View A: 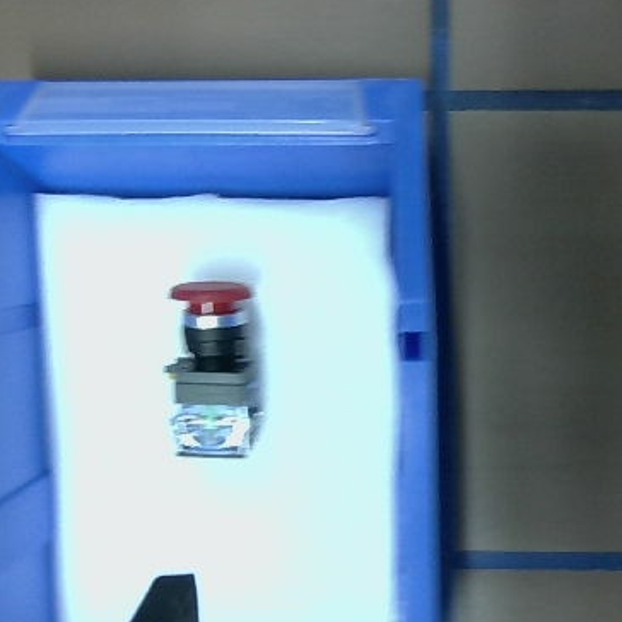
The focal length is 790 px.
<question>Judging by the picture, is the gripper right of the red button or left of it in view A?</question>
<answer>Right</answer>
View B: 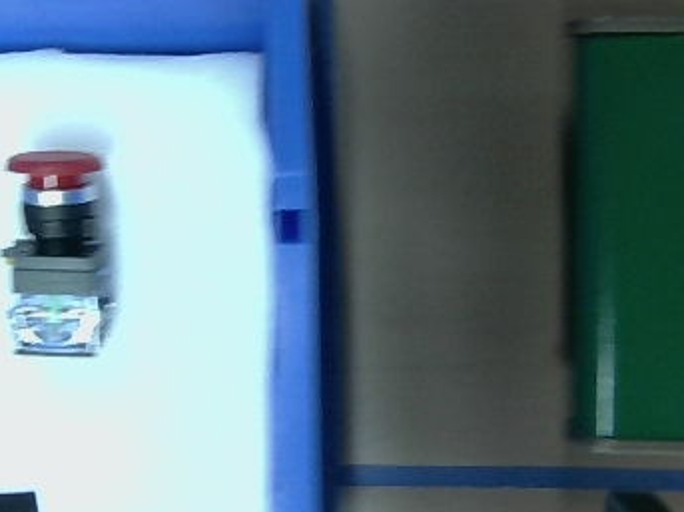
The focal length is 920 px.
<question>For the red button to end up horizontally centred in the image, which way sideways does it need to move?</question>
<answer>Right</answer>
